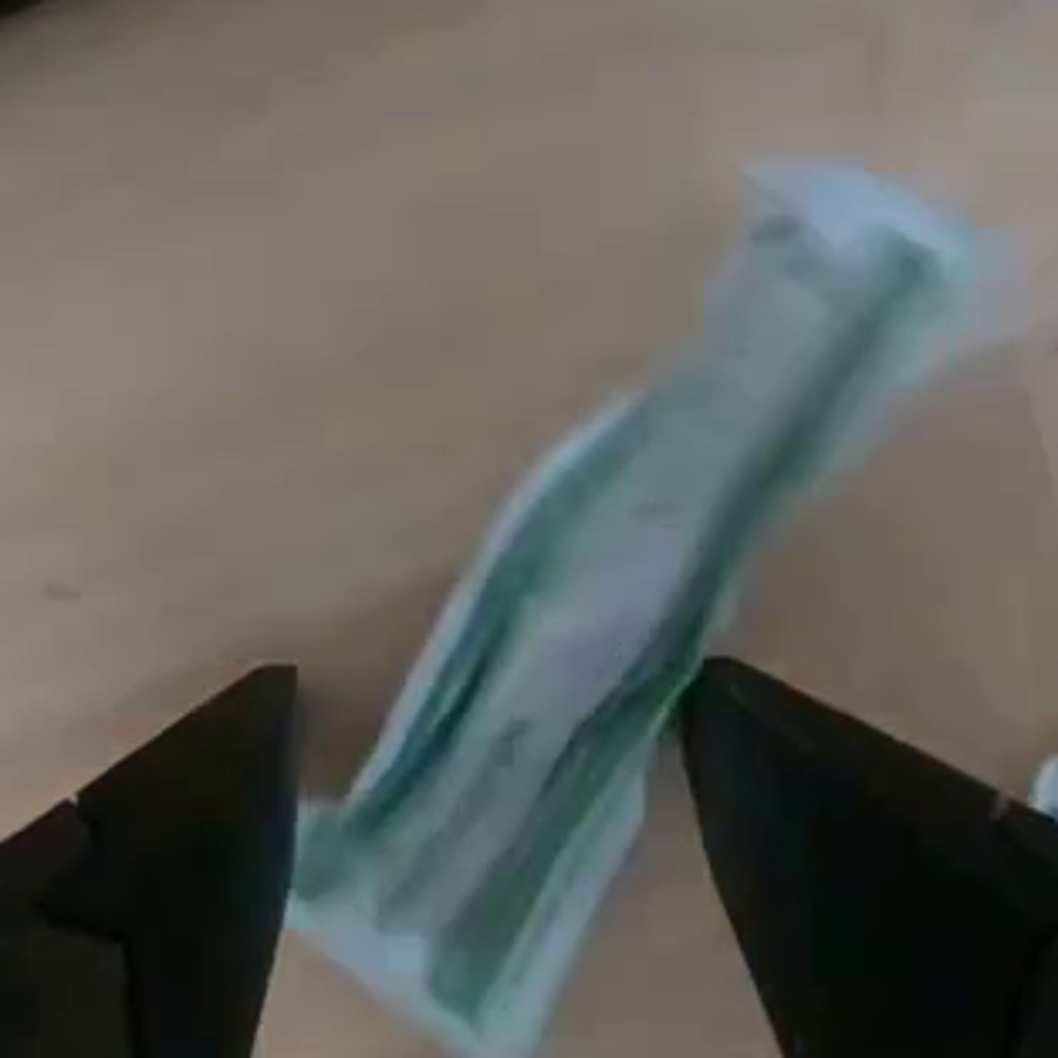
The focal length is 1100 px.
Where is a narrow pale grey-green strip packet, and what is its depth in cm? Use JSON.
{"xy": [654, 633], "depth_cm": 11.1}
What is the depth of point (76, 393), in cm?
11.2
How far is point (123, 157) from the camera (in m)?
0.108
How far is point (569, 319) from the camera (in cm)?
10.8
